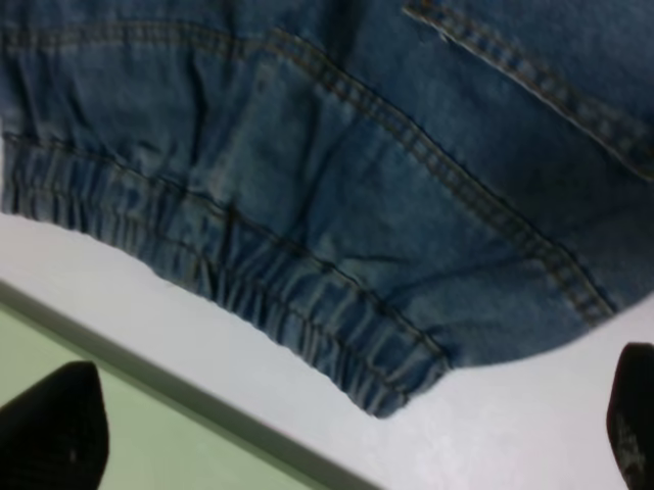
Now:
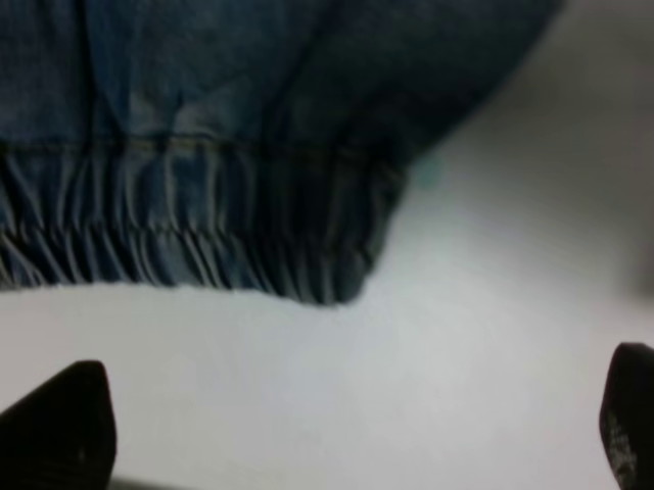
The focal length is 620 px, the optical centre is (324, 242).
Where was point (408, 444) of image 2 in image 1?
[503, 471]
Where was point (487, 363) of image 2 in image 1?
[586, 432]
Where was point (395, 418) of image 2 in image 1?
[501, 448]
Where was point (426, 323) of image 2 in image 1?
[552, 388]
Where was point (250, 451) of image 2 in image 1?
[377, 436]
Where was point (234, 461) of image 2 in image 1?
[361, 439]
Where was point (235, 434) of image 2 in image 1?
[371, 419]
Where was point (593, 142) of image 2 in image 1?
out of view
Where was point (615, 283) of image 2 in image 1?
out of view
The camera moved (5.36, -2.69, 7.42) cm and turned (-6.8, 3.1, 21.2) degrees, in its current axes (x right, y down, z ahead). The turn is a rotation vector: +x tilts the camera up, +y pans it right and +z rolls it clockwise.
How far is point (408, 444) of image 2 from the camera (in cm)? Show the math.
In image 1: (503, 471)
Lens distortion: small
With the camera's turn undone = (503, 471) rotated by (6.8, -3.1, -21.2) degrees = (517, 320)
Parallax in y = 320 - 444 = -124 px
Pixels from centre = 320 - 242 = 78 px
Depth = (focal length × move down - pixels from centre × move ahead) / parallax = (620 × (-2.69) - 78 × 7.42) / (-124) = (-1667.8 - 578.76) / (-124) = -2246.56 / (-124) = 18.1 cm
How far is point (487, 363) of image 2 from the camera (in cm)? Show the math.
In image 1: (586, 432)
Lens distortion: small
With the camera's turn undone = (586, 432) rotated by (6.8, -3.1, -21.2) degrees = (579, 256)
Parallax in y = 256 - 363 = -107 px
Pixels from centre = 256 - 242 = 14 px
Depth = (focal length × move down - pixels from centre × move ahead) / parallax = (620 × (-2.69) - 14 × 7.42) / (-107) = (-1667.8 - 103.88) / (-107) = -1771.68 / (-107) = 16.6 cm
